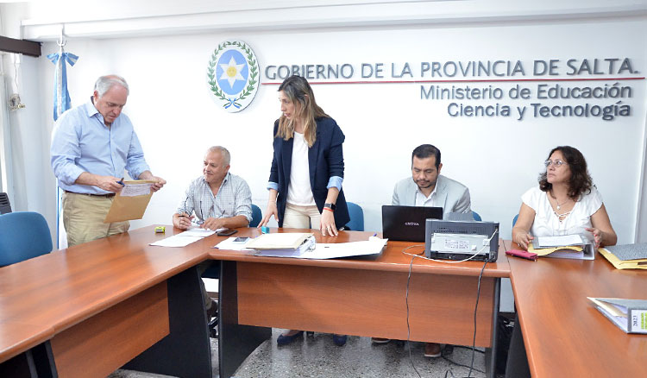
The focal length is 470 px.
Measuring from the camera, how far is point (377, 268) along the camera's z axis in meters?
2.15

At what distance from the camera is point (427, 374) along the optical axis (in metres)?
2.71

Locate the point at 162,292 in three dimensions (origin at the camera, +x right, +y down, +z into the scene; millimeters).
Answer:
(-821, 531, 2383)

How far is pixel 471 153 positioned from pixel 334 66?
1391 mm

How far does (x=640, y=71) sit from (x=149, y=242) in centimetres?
368

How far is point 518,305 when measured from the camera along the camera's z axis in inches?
63.8

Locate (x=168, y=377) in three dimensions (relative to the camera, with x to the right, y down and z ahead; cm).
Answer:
(-89, 109, 270)

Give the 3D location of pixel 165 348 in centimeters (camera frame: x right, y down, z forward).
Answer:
(-87, 87, 256)

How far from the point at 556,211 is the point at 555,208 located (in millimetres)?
18

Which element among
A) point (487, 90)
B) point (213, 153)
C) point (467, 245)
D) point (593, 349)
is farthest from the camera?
point (487, 90)

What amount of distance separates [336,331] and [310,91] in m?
1.42

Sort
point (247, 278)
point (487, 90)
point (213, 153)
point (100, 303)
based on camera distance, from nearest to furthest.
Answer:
point (100, 303) → point (247, 278) → point (213, 153) → point (487, 90)

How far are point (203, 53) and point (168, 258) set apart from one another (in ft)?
8.85

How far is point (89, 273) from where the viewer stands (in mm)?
1967

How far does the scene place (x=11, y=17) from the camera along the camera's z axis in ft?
15.1

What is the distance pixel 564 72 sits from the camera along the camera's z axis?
3.65 m

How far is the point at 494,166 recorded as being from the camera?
3.86 m

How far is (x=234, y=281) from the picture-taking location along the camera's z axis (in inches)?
102

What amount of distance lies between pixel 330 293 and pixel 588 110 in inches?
103

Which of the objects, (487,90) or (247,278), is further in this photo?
(487,90)

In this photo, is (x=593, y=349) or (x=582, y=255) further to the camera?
(x=582, y=255)

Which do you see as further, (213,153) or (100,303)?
(213,153)

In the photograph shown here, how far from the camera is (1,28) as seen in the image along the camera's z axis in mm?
4645
